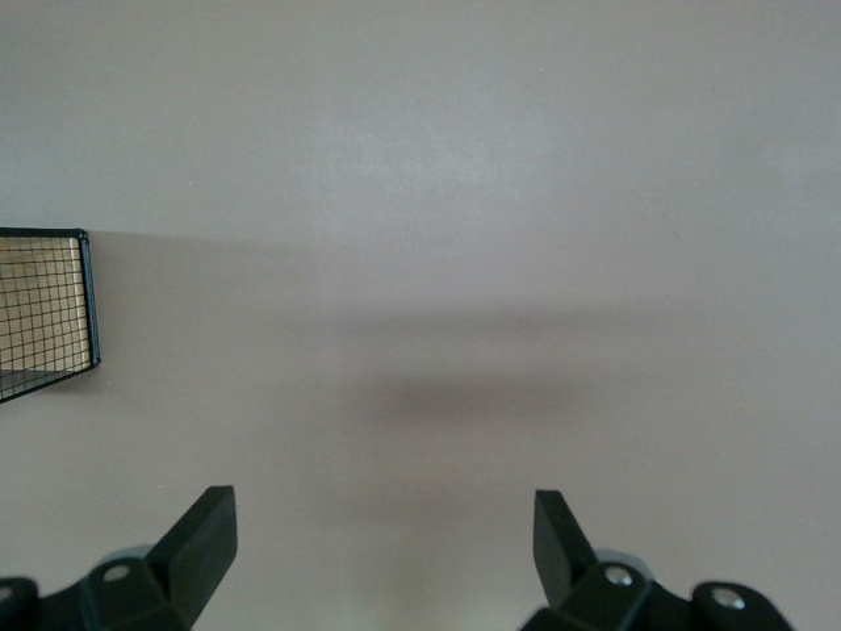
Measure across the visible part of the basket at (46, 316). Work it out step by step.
Actual span ~ 16.3 cm
Edges: (50, 229), (50, 384)
Span in the image = 384 - 229 = 155 px
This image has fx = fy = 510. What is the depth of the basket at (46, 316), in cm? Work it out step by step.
Depth = focal length * actual span / span in the image = 510 * 16.3 / 155 = 53.6 cm
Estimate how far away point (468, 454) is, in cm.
58.8
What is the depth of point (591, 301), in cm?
55.3
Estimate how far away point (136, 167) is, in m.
0.553
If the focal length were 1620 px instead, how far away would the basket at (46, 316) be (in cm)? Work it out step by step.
Depth = focal length * actual span / span in the image = 1620 * 16.3 / 155 = 170.4 cm
